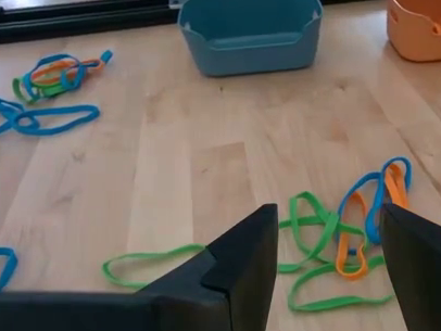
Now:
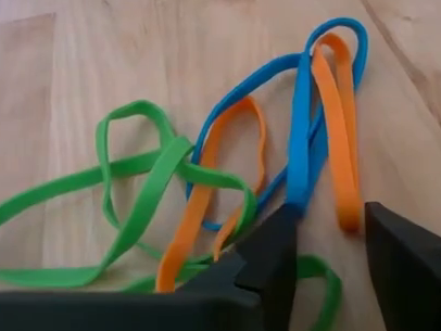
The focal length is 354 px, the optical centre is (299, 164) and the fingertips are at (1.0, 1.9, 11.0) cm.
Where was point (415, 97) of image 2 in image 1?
[437, 196]
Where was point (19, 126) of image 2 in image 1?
[239, 199]
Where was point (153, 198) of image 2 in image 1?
[325, 233]
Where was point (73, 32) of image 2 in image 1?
[255, 153]
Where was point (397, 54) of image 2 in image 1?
[426, 173]
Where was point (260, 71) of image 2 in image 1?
[359, 180]
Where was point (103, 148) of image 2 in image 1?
[294, 211]
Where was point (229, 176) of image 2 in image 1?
[357, 229]
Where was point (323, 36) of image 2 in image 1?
[389, 165]
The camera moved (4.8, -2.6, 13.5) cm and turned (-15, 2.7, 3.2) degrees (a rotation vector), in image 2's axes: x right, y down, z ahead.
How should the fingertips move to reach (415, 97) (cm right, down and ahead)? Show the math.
In image 1: (437, 196)
Lens distortion: small
Without the rotation = (437, 196) rotated by (15, -2.7, -3.2) degrees = (419, 96)
Disparity in x = 419 − 415 = 4 px, too small to triangulate
Estimated depth ≈ 13.5 cm
Right of the camera = (x − centre x) × depth / focal length = (415 − 299) × 13.5 / 354 = 4.4 cm
Down from the camera = (y − centre y) × depth / focal length = (97 − 164) × 13.5 / 354 = -2.6 cm
From the fingertips = (right, down, depth) − fingertips = (4.4, -2.6, 13.5) − (1.0, 1.9, 11.0) = (3.4, -4.5, 2.5) cm
Would closing now pinch that exact spot? no
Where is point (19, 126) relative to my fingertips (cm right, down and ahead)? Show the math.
In image 1: (239, 199)
Lens distortion: small
Without the rotation = (239, 199) rotated by (15, -2.7, -3.2) degrees = (221, 109)
Disparity in x = 221 − 19 = 202 px
Pixels from centre = 221 − 299 = -78 px
Depth = (focal length × move right − pixels from centre × move ahead) / disparity = (354 × 4.8 − (-78) × 13.5) / 202 = (1699.2 − (-1053)) / 202 = 2752.2 / 202 = 13.6 cm
Right of the camera ≈ -11.0 cm
Down from the camera ≈ -1.5 cm
From the fingertips = (right, down, depth) − fingertips = (-11.0, -1.5, 13.6) − (1.0, 1.9, 11.0) = (-12.0, -3.4, 2.6) cm
Would closing now pinch that exact spot? no
